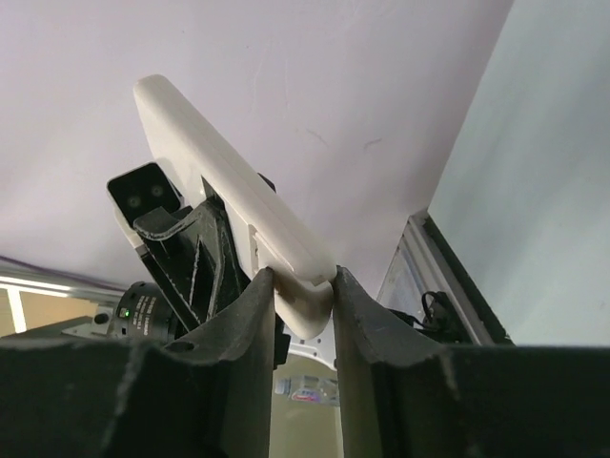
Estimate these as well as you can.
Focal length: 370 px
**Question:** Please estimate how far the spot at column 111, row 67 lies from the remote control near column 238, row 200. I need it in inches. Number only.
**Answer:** 22.5

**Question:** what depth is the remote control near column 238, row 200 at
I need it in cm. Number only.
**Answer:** 13.8

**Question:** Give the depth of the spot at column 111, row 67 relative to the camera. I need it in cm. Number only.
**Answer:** 57.2

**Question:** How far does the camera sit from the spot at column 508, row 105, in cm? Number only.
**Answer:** 46.2

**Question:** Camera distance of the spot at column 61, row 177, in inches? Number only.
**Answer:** 26.2

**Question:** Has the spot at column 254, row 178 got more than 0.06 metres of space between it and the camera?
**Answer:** Yes

